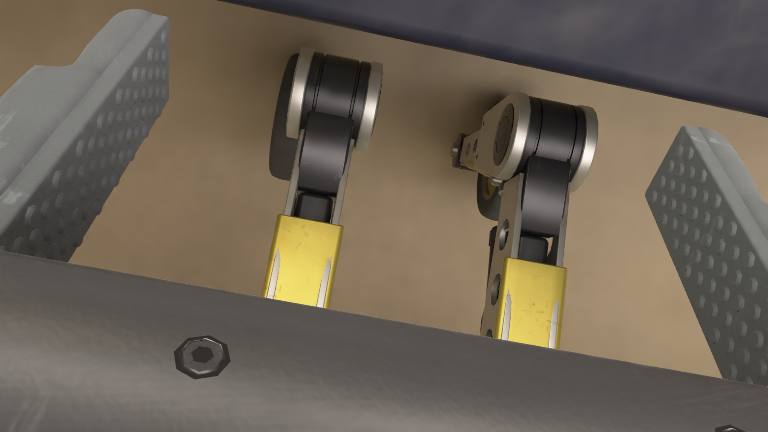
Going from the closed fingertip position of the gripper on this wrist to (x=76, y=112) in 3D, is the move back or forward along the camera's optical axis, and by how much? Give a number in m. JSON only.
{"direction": "back", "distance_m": 0.044}

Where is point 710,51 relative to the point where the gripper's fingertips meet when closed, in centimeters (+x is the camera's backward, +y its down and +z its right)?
(-21.2, -6.4, 16.5)

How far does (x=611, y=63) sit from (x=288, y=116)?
0.409 metres

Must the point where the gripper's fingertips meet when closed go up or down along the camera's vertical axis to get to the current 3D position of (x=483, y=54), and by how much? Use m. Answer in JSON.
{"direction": "up", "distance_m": 0.066}

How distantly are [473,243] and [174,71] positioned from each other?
67.0cm

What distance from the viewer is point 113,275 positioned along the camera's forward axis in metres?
0.065

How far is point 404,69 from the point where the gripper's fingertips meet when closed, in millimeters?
1056

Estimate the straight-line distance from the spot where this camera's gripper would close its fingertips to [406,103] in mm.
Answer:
1086

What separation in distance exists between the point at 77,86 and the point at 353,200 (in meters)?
1.249

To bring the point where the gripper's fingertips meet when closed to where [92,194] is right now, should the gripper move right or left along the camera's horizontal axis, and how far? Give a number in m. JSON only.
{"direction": "left", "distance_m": 0.057}

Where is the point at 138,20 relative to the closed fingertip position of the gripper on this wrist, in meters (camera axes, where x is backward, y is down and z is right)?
(0.017, -0.015, -0.057)

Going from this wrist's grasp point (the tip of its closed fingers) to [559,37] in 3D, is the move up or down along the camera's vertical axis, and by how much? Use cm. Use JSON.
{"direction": "up", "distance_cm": 7.2}

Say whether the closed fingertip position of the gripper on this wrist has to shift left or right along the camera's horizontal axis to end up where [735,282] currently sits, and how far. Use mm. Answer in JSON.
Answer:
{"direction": "right", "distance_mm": 52}

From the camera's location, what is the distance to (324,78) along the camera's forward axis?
2.316 feet

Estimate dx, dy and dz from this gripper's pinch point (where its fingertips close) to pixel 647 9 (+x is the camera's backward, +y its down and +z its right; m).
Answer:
(-0.200, -0.083, 0.127)

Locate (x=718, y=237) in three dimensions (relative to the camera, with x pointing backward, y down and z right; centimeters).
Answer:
(-12.8, 0.4, 6.2)

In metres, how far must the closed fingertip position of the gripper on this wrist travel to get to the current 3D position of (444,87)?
1.071

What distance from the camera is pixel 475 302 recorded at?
1.517 m

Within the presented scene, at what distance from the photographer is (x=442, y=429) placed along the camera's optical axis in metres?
0.059

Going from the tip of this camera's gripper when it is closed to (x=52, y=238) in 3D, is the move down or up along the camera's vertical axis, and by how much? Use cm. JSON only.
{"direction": "down", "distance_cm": 2.6}
